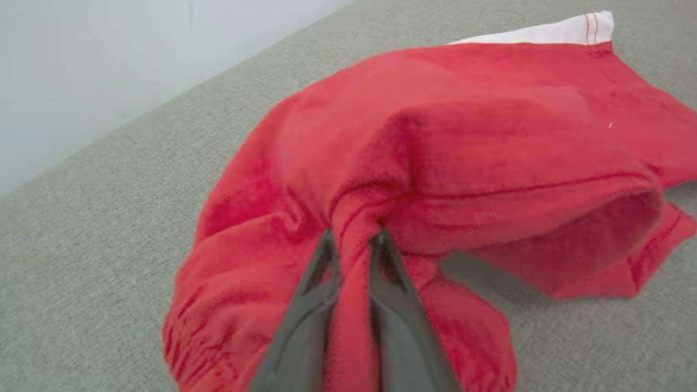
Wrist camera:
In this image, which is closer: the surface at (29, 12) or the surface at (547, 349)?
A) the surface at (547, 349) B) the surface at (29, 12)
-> A
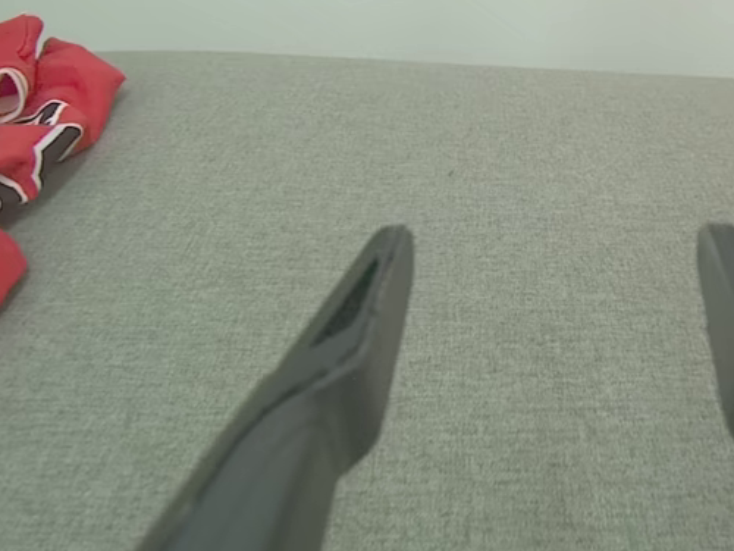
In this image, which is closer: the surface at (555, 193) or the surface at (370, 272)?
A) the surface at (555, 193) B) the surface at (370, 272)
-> B
